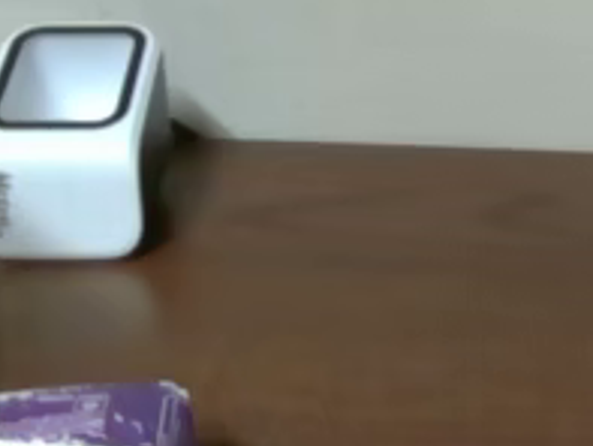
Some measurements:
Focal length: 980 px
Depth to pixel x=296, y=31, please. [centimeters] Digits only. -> 59.6
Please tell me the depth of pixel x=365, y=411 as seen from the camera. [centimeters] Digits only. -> 38.5
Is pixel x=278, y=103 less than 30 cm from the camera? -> No
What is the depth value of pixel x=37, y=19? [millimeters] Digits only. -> 624
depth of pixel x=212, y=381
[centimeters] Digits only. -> 41.1
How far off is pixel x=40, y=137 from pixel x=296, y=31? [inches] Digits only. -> 7.2
